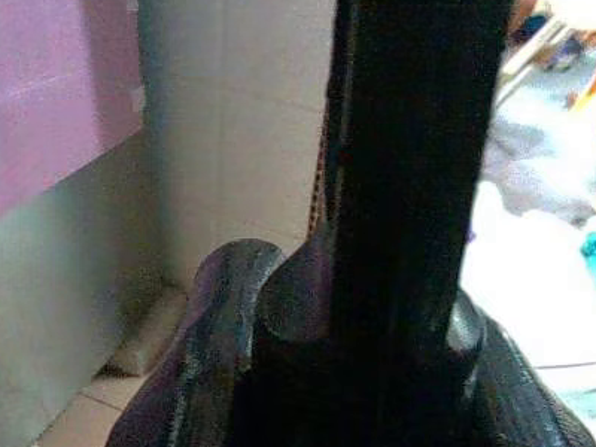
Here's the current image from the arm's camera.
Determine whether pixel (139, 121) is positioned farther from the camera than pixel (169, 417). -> yes
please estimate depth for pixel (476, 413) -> 62 millimetres
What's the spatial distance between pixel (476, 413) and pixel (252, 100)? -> 899 millimetres
